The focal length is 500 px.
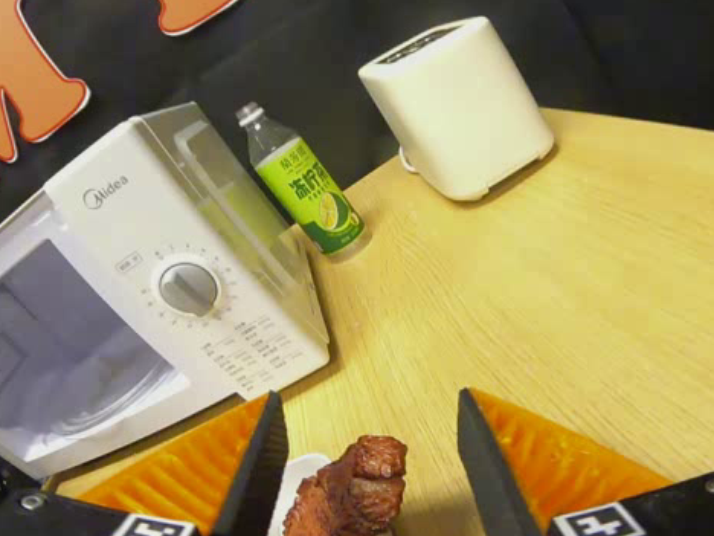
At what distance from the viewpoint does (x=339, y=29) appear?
665 millimetres

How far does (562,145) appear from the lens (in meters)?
0.443

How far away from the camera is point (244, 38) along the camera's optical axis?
65.0cm

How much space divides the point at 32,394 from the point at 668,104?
106.8cm

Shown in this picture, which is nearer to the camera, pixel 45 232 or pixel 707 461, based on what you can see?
pixel 707 461

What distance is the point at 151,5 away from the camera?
1.973ft

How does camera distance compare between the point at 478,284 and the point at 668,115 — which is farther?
the point at 668,115

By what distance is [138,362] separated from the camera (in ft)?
1.534

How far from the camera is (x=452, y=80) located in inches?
14.81

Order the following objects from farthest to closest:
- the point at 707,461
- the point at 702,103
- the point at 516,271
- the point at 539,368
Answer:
the point at 702,103
the point at 516,271
the point at 539,368
the point at 707,461

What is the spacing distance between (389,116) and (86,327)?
460mm

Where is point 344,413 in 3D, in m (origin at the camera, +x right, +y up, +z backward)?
(-0.009, -0.113, -0.320)

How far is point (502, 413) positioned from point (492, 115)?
33.9 cm

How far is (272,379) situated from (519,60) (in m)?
0.699

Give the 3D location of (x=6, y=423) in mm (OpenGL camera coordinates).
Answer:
(-378, -217, -415)

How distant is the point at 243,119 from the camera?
0.464 meters

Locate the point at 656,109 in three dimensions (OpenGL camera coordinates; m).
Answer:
(0.534, 0.293, -0.703)

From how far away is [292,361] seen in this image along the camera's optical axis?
0.352 metres

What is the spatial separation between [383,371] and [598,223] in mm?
194

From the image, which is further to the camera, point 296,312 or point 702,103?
point 702,103

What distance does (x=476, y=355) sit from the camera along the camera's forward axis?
297 mm

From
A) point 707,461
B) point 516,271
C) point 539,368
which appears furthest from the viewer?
point 516,271

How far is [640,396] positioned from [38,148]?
859 mm
